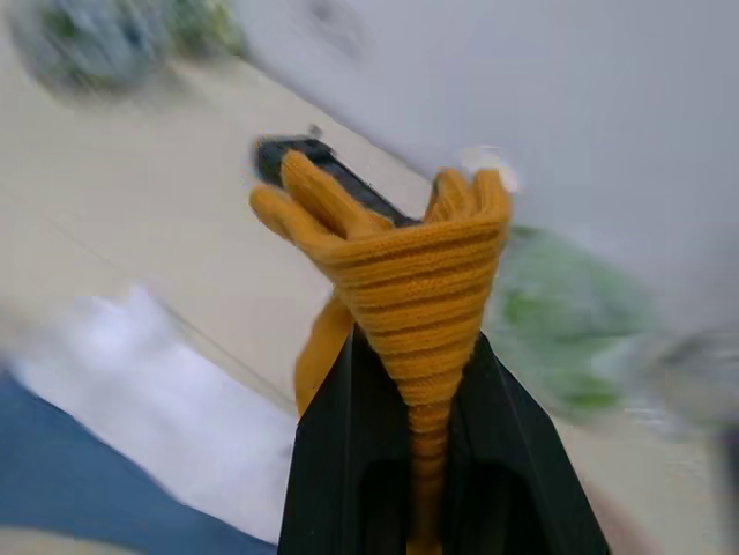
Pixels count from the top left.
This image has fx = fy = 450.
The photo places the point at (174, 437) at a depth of 27.1 centimeters.
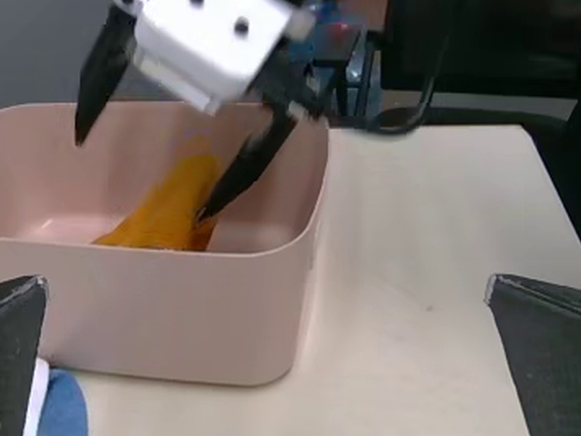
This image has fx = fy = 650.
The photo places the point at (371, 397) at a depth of 33.0 centimeters.
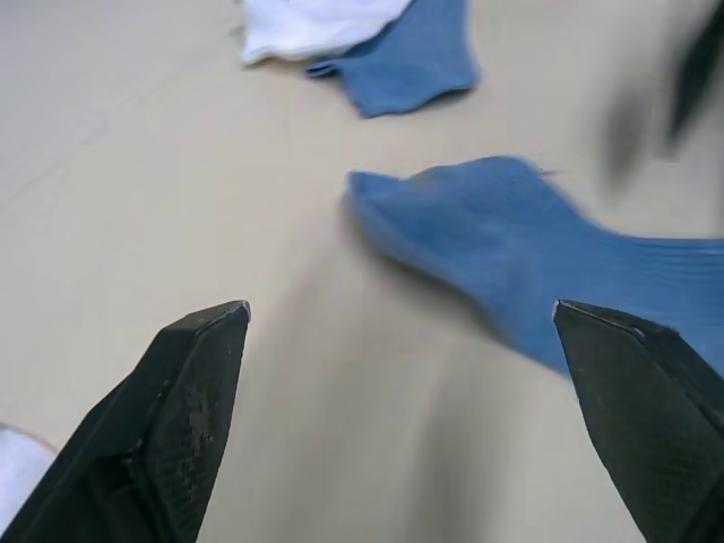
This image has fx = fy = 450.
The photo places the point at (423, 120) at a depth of 24.7 centimeters.
